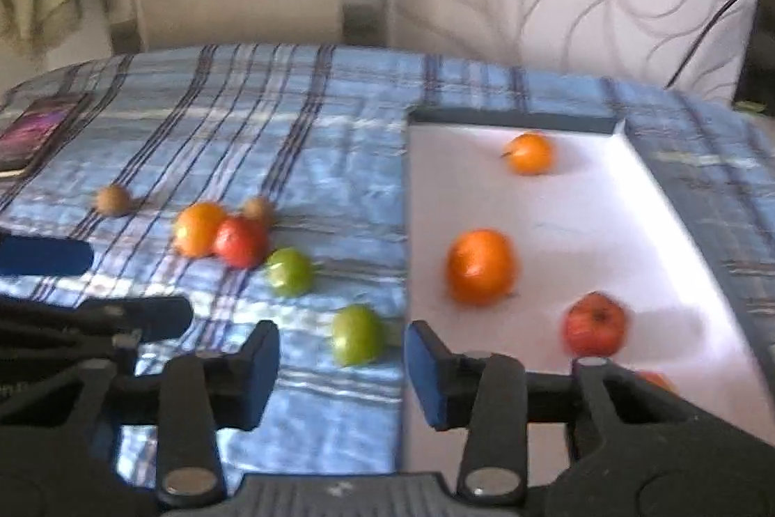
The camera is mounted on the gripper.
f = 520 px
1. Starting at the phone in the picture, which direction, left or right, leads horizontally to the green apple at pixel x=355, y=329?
Right
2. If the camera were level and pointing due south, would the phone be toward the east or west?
East
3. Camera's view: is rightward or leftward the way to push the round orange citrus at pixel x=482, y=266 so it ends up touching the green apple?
Leftward
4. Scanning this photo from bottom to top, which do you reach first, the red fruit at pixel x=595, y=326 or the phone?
The red fruit
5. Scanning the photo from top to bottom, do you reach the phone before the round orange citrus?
Yes
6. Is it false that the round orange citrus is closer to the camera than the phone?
No
